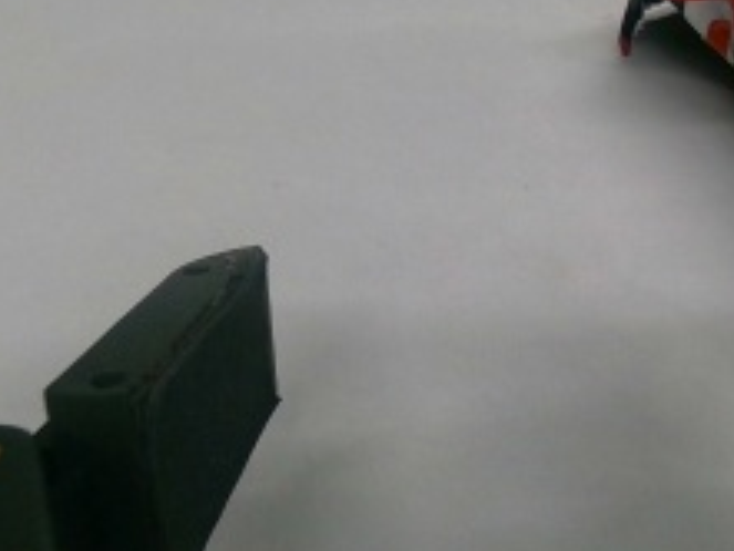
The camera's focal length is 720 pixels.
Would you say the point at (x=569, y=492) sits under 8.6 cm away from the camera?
no

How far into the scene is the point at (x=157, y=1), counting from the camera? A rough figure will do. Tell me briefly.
Looks like 19 cm.

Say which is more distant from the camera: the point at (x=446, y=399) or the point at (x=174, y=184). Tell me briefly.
Looks like the point at (x=174, y=184).

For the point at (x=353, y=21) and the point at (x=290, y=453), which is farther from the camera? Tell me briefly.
It would be the point at (x=353, y=21).

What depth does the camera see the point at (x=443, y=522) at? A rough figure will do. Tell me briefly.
It's 11 cm away.

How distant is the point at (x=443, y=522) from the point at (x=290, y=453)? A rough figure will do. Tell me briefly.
The distance is about 3 cm.

